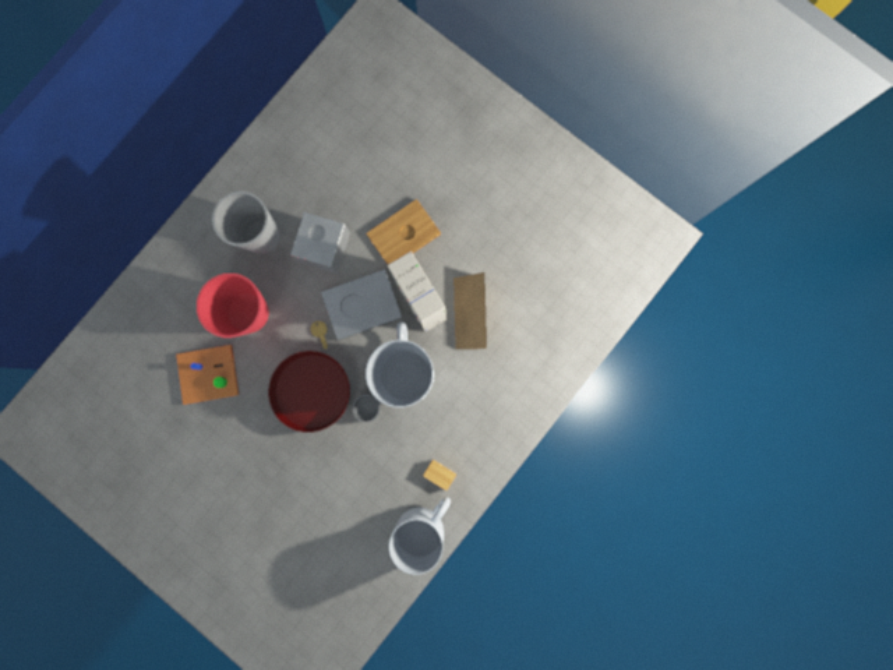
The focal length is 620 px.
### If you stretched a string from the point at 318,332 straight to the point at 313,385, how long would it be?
7.9 cm

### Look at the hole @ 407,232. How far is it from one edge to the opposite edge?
2.4 cm

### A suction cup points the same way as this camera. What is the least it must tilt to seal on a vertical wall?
85 deg

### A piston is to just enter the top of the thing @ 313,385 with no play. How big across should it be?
11.5 cm

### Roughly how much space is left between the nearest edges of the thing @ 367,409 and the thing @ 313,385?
0.7 cm

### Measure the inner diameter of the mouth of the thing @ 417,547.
6.8 cm

